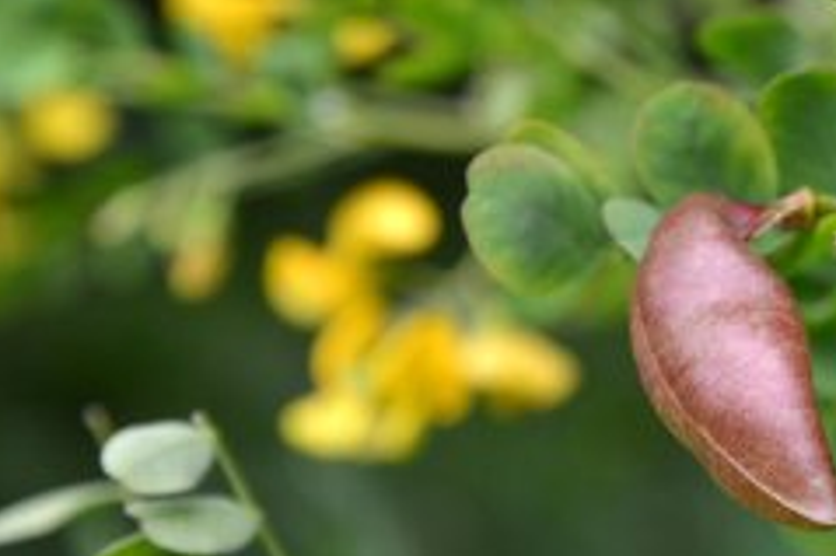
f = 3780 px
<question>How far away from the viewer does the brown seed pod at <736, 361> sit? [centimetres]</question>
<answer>The range from the camera to the brown seed pod at <736, 361> is 37.3 cm.</answer>
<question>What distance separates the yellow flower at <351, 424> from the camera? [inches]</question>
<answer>Along the camera's viewing axis, the yellow flower at <351, 424> is 21.2 in out.</answer>
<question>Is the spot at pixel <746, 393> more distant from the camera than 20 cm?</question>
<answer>yes</answer>
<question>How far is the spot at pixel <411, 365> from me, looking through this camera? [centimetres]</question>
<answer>The range from the camera to the spot at pixel <411, 365> is 54.5 cm.</answer>
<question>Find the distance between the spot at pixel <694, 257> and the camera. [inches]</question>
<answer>Looking through the camera, the spot at pixel <694, 257> is about 15.1 in away.</answer>
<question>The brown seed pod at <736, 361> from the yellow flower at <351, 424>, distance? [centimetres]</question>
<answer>In the real scene, the brown seed pod at <736, 361> and the yellow flower at <351, 424> are separated by 17.5 cm, point to point.</answer>
